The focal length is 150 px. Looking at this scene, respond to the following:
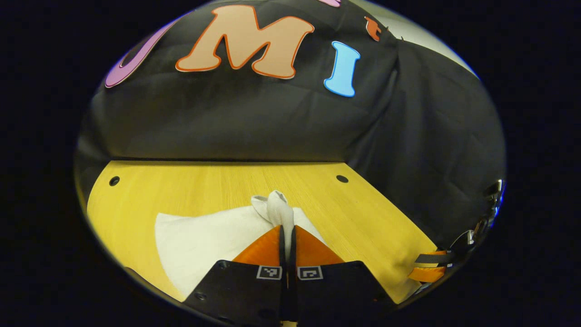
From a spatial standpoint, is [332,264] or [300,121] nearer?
[332,264]

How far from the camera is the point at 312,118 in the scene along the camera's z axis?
18.52 inches

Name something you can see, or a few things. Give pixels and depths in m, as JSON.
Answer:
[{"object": "white trousers", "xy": [213, 236], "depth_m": 0.191}]

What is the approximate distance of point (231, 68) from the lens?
0.253 m

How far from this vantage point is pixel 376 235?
0.987 ft

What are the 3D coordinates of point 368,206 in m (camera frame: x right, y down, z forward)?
(0.261, 0.151, 0.417)

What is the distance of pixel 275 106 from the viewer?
1.247 ft

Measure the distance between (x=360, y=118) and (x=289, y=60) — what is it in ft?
1.404

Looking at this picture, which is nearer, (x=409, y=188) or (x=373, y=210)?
(x=373, y=210)

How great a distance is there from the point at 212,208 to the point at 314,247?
0.276 meters

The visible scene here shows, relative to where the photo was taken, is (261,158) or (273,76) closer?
(273,76)

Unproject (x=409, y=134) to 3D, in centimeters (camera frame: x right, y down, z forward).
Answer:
(63.9, -19.7, 56.8)

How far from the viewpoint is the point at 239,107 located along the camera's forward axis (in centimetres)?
34.0

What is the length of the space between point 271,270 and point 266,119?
0.406 m

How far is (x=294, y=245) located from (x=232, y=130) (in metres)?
0.370

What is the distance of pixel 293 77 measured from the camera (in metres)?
0.336

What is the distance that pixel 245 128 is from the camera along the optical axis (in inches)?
15.31

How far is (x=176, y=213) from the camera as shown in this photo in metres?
0.236
